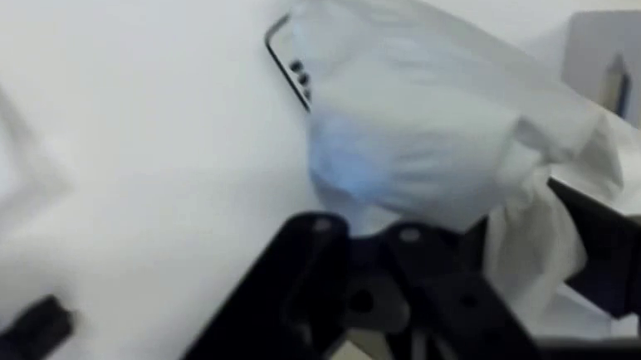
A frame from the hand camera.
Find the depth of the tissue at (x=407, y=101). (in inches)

Estimated at 5.5 inches.

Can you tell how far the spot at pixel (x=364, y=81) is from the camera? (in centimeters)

It's about 14.3 centimeters away.

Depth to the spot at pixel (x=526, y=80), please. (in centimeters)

I'd say 14.4 centimeters.

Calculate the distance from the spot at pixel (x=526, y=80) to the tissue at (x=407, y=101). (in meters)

I get 0.031 meters.

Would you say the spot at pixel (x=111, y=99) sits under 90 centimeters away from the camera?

Yes

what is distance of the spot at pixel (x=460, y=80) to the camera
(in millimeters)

Somewhere near 140 millimeters.

